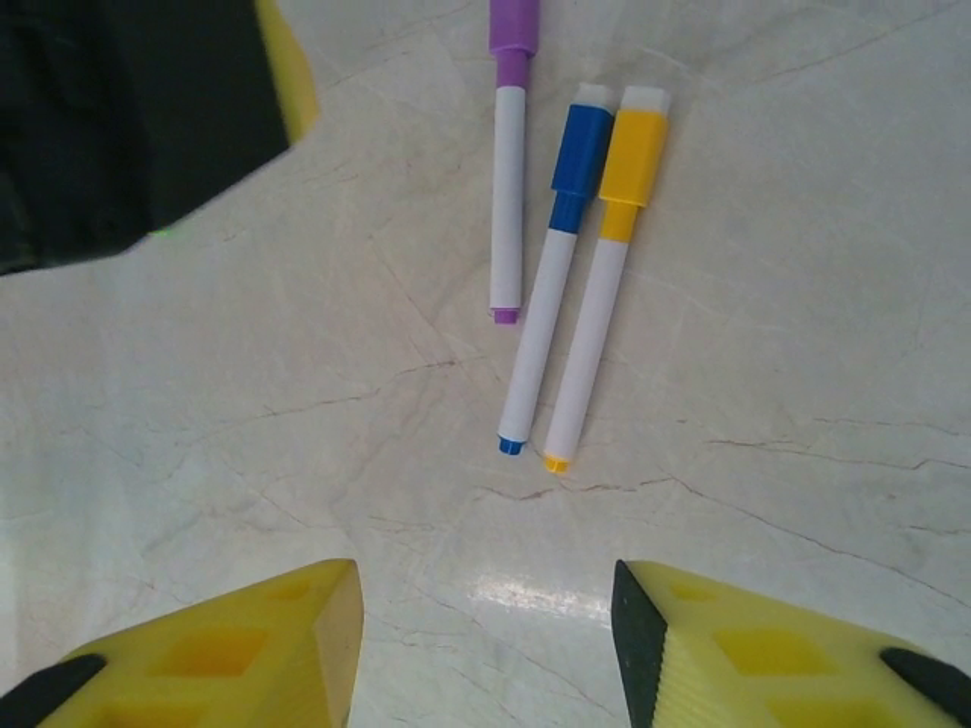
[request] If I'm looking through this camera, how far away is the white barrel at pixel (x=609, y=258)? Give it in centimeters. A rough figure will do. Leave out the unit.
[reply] 17
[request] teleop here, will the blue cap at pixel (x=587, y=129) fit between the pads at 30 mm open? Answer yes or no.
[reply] yes
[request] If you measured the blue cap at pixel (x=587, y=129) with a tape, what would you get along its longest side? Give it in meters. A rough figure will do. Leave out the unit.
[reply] 0.04
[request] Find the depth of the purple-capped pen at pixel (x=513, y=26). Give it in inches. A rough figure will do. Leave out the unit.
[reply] 7
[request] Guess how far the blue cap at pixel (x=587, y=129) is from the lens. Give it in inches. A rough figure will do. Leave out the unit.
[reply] 7
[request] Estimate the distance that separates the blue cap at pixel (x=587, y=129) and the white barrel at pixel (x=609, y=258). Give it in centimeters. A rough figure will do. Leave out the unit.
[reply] 4
